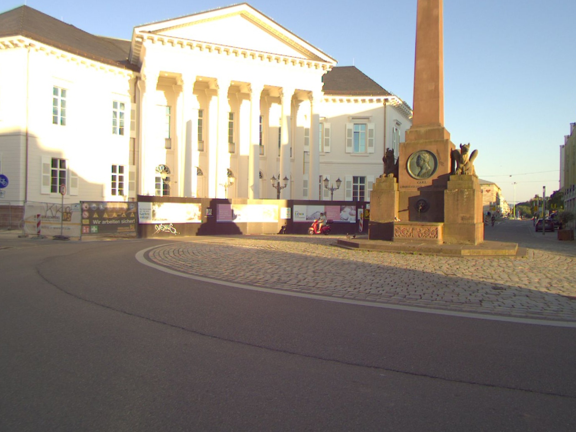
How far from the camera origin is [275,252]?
42.6 ft

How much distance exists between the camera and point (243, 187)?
38.5 metres

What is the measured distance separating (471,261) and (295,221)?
21.0m

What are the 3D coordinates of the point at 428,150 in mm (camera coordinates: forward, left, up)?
(15489, -5123, 2300)

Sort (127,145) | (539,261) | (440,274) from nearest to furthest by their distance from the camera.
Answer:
(440,274) < (539,261) < (127,145)

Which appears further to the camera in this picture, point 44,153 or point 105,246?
point 44,153

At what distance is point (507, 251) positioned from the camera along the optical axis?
44.0ft

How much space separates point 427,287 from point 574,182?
60125 millimetres

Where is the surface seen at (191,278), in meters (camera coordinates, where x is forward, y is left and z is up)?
(8.05, 1.93, -1.20)

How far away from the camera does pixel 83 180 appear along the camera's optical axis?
31.5 meters

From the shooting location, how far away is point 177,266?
9.86 m

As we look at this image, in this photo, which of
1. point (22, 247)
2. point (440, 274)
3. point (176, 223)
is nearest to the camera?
point (440, 274)

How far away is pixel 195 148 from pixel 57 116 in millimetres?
11640

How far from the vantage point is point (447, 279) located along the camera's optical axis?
331 inches

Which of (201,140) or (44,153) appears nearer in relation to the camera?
(44,153)

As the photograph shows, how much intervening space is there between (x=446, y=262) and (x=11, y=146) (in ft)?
96.3

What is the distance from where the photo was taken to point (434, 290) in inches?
292

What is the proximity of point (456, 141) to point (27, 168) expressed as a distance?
2778 centimetres

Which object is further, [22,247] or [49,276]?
[22,247]

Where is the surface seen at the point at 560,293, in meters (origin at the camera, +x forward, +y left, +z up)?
(7.63, -4.73, -1.29)

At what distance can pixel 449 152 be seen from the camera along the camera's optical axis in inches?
629

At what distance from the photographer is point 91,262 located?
34.4 ft

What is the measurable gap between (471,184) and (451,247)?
310 centimetres
